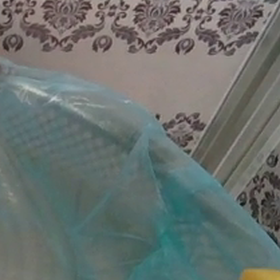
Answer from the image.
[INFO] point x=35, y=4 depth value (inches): 12
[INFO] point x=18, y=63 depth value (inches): 13
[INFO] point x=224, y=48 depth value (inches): 15
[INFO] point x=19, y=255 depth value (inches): 5
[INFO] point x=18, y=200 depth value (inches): 5
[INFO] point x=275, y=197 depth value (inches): 17
